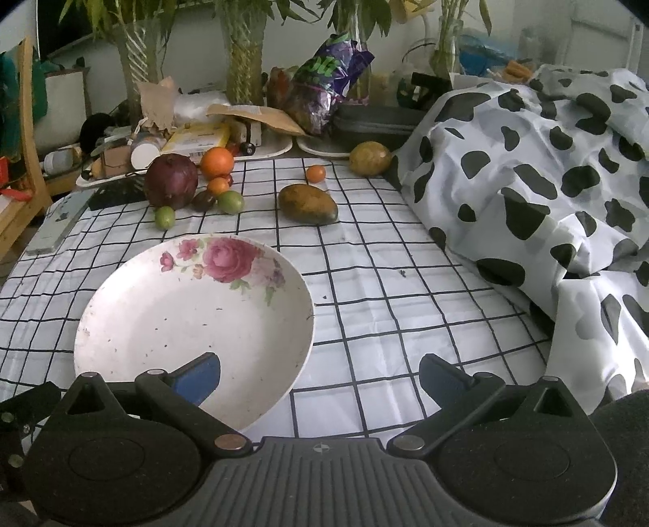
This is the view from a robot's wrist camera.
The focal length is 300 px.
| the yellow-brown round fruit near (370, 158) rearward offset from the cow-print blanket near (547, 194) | 111 millimetres |
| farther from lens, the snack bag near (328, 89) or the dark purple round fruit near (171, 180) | the snack bag |
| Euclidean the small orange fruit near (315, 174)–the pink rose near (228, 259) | 206 millimetres |
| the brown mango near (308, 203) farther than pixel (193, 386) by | 232 millimetres |
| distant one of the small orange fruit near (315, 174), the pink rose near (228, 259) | the small orange fruit |
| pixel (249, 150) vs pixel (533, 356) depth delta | 242 millimetres |
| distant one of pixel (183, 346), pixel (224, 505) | pixel (183, 346) |
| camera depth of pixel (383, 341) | 243 millimetres |
